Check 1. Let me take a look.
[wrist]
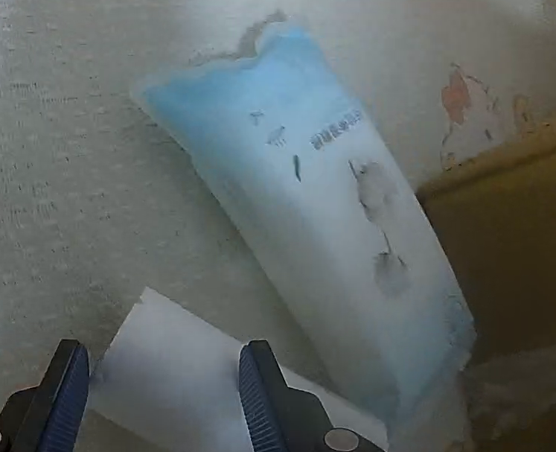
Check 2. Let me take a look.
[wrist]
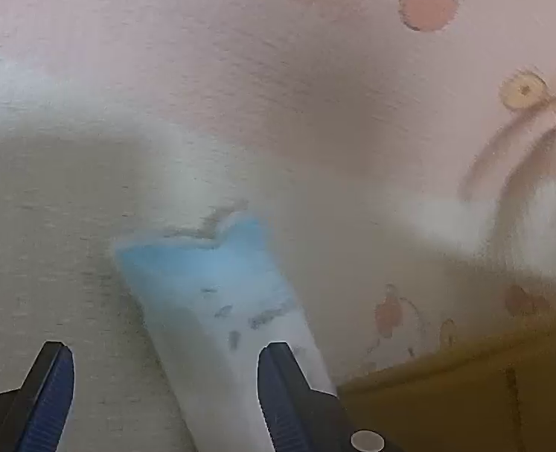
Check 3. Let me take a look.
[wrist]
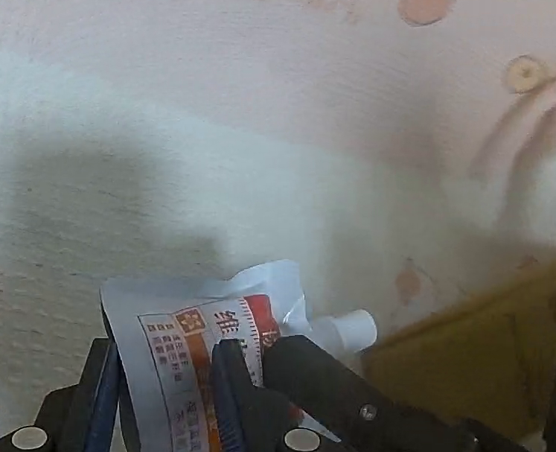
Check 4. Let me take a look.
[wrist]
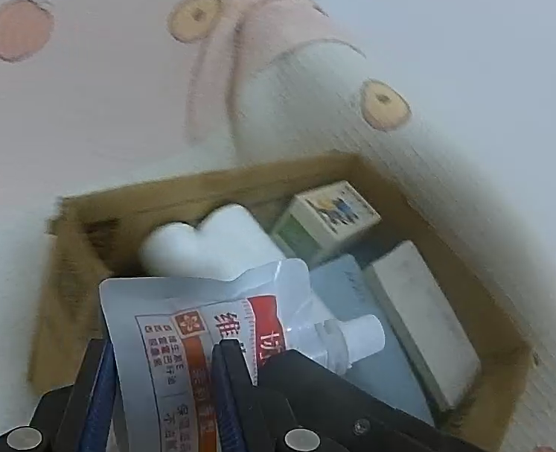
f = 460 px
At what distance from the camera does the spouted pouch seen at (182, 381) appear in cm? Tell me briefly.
Somewhere near 11.6 cm.

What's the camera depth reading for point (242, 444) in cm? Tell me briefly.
Depth: 8.2 cm.

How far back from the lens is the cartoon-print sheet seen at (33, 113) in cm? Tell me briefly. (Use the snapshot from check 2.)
18.9 cm, roughly.

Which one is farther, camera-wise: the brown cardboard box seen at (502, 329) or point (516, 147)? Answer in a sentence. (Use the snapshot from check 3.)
Point (516, 147) is deeper.

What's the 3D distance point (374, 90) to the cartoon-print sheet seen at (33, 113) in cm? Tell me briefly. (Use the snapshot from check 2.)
About 28.6 cm apart.

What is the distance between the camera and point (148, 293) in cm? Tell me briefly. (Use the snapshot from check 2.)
19.5 cm, roughly.

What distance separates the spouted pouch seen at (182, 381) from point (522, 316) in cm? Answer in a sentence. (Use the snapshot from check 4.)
The distance is about 33.6 cm.

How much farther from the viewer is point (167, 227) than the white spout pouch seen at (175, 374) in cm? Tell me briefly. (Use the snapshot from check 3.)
Close to 12.1 cm.

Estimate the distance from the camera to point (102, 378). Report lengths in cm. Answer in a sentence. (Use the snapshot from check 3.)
It's 9.5 cm away.

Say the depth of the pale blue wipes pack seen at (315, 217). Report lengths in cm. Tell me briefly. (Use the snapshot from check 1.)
16.6 cm from the camera.

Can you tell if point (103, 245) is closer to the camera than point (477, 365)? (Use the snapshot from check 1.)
yes

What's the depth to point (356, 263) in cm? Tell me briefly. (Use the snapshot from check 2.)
36.1 cm from the camera.

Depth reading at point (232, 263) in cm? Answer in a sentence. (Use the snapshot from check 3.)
I'd say 25.7 cm.

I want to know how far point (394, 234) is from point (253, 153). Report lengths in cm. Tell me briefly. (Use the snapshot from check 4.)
~19.0 cm

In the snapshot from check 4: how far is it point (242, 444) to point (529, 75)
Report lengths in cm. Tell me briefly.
Somewhere around 52.5 cm.

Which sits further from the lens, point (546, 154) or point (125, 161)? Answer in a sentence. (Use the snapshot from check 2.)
Point (546, 154) is the farther one.

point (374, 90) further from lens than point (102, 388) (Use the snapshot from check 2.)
yes

